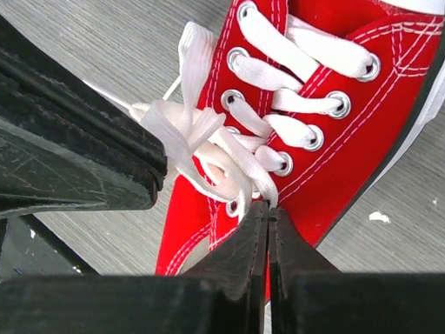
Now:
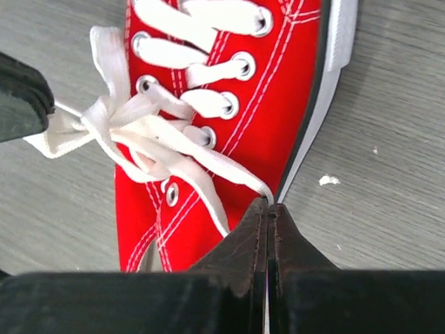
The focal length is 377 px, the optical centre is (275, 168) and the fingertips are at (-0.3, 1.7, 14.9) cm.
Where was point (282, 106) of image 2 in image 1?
[365, 150]
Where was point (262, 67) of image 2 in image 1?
[356, 110]
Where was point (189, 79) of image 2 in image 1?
[276, 101]
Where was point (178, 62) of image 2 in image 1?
[270, 84]
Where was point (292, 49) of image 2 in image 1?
[391, 99]
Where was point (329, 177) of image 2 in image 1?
[381, 214]
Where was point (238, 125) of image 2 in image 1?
[318, 159]
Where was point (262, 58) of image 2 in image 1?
[358, 102]
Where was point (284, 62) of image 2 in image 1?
[380, 110]
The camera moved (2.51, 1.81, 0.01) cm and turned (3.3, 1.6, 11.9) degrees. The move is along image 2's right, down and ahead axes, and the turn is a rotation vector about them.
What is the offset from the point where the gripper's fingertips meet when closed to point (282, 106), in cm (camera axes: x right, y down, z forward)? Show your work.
In image 1: (365, 150)
Lens distortion: small
Corrected for the turn = (365, 150) rotated by (-3.3, -1.6, -11.9) degrees = (350, 155)
Disparity in x = 350 - 282 = 68 px
Pixels from centre = 350 - 275 = 75 px
Depth = (focal length · move right - pixels from centre · move ahead) / disparity = (377 · 2.51 - 75 · 0.01) / 68 = (946.27 - 0.75) / 68 = 945.52 / 68 = 13.9 cm
Right of the camera = (x - centre x) · depth / focal length = (282 - 275) · 13.9 / 377 = 0.3 cm
Down from the camera = (y - centre y) · depth / focal length = (106 - 168) · 13.9 / 377 = -2.3 cm
From the fingertips = (right, down, depth) - fingertips = (0.3, -2.3, 13.9) - (-0.3, 1.7, 14.9) = (0.6, -4.0, -1.0) cm
Between the fingers? no
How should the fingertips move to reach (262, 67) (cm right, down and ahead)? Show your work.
In image 1: (356, 110)
Lens distortion: small
Corrected for the turn = (356, 110) rotated by (-3.3, -1.6, -11.9) degrees = (333, 118)
Disparity in x = 333 - 262 = 71 px
Pixels from centre = 333 - 275 = 58 px
Depth = (focal length · move right - pixels from centre · move ahead) / disparity = (377 · 2.51 - 58 · 0.01) / 71 = (946.27 - 0.58) / 71 = 945.69 / 71 = 13.3 cm
Right of the camera = (x - centre x) · depth / focal length = (262 - 275) · 13.3 / 377 = -0.5 cm
Down from the camera = (y - centre y) · depth / focal length = (67 - 168) · 13.3 / 377 = -3.6 cm
From the fingertips = (right, down, depth) - fingertips = (-0.5, -3.6, 13.3) - (-0.3, 1.7, 14.9) = (-0.2, -5.3, -1.6) cm
Between the fingers? no
